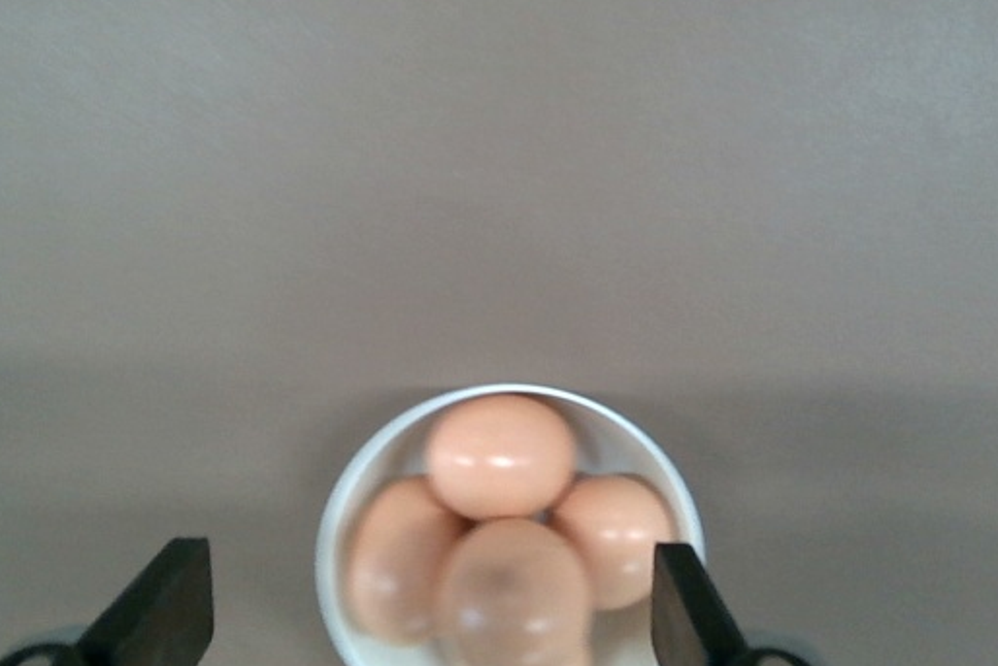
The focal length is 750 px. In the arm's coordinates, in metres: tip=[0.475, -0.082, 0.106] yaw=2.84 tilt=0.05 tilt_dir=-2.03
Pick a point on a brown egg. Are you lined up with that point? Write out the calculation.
Brown egg: pixel (498, 447)
Where the gripper would land: (449, 466)
Gap right in the image ≈ 0.015 m
Gap up in the image ≈ 0.006 m
Image right, in the arm's axes = (cos(yaw), sin(yaw)) = (cos(2.84), sin(2.84)) = (-0.955, 0.297)
Image up, in the arm's axes = (-sin(yaw), cos(yaw)) = (-0.297, -0.955)
Move = gap right * image right + gap up * image up = 0.015 * (-0.955, 0.297) + 0.006 * (-0.297, -0.955) = (-0.016, -0.001) m
Target = tip + move = (0.475, -0.082) + (-0.016, -0.001) = (0.459, -0.083) m
Length of the move = sqrt((-0.016)^2 + (-0.001)^2) = 0.016 m
Lined up (within 0.02 m)? 0.016 < 0.02, so yes
